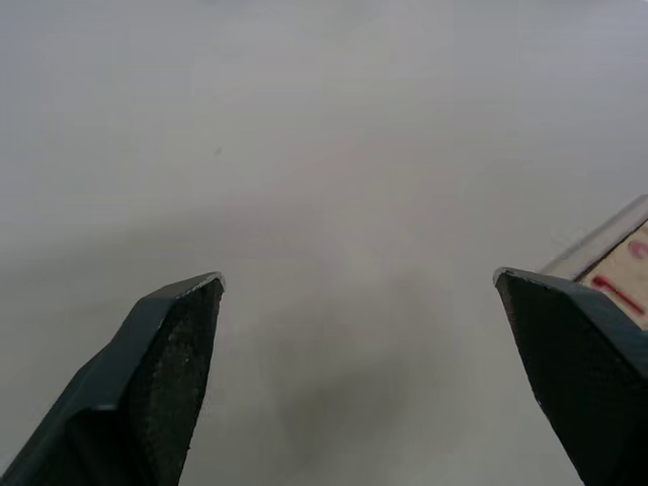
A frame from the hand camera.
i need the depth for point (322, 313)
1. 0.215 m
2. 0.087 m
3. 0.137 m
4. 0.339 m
3
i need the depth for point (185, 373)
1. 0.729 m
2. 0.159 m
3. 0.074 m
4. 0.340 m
3
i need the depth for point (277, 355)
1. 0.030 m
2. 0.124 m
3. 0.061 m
2
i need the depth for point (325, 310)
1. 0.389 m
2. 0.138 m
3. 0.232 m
2
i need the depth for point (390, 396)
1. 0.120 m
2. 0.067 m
1
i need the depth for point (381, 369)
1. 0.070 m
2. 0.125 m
2
